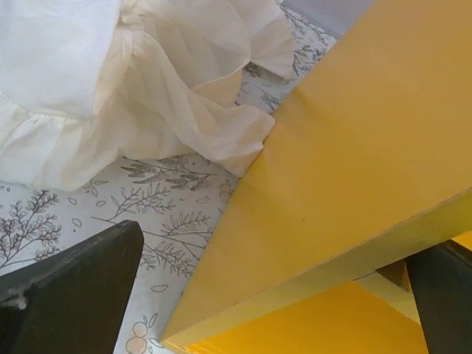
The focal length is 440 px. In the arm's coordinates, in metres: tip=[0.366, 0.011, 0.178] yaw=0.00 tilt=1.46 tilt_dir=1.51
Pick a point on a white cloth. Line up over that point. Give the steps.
White cloth: at (89, 33)
Where the gripper would land: (129, 334)
Gap right in the image ≈ -0.074 m
Gap up in the image ≈ 0.130 m
Image right, in the arm's axes = (cos(yaw), sin(yaw)) = (cos(0.00), sin(0.00)) = (1.000, 0.000)
Image up, in the arm's axes = (-sin(yaw), cos(yaw)) = (0.000, 1.000)
Move = gap right × image right + gap up × image up = -0.074 × (1.000, 0.000) + 0.130 × (0.000, 1.000) = (-0.074, 0.130) m
New position = tip + move = (0.366, 0.011) + (-0.074, 0.130) = (0.292, 0.141) m
Distance to move = √((-0.074)² + 0.130²) = 0.150 m
Lined up to begin with (within 0.02 m)? 0.150 ≥ 0.02, so no
